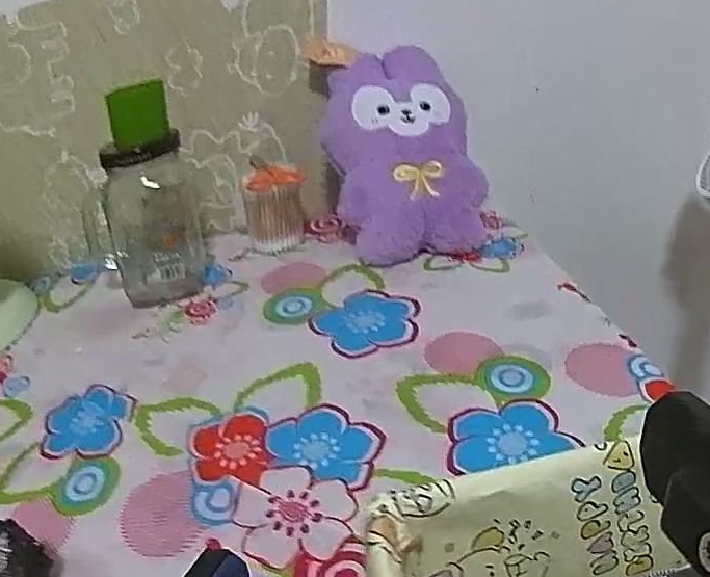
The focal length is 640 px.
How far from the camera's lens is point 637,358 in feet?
1.339

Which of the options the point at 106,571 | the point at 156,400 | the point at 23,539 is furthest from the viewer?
the point at 156,400

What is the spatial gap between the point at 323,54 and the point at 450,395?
1.233 feet

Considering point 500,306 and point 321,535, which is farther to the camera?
point 500,306

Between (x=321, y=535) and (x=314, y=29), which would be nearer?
(x=321, y=535)

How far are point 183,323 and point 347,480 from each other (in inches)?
9.24

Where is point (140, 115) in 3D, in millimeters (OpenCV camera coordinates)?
(-177, -142, 488)

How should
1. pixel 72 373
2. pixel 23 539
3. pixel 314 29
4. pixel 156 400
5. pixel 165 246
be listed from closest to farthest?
pixel 23 539
pixel 156 400
pixel 72 373
pixel 165 246
pixel 314 29

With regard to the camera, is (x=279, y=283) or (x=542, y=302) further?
(x=279, y=283)

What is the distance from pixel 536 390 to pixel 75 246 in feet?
1.676

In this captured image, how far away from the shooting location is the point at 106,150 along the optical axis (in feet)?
1.647

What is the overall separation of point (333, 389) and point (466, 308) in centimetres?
13.4

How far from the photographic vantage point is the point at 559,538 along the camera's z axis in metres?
0.207

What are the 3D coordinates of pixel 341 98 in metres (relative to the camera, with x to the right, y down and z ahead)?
(-0.017, -0.178, 0.583)

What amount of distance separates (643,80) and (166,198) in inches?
21.57

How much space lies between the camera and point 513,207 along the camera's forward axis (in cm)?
73.2

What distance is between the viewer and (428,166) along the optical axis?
0.553m

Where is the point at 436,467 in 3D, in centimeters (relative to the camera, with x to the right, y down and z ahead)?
(4.3, 9.8, 33.9)

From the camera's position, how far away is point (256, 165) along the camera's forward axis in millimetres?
650

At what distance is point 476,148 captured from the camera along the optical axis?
27.24 inches

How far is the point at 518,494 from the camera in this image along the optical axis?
0.643 feet

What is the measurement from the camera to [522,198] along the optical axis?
729 millimetres

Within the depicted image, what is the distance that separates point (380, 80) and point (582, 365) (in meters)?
0.334
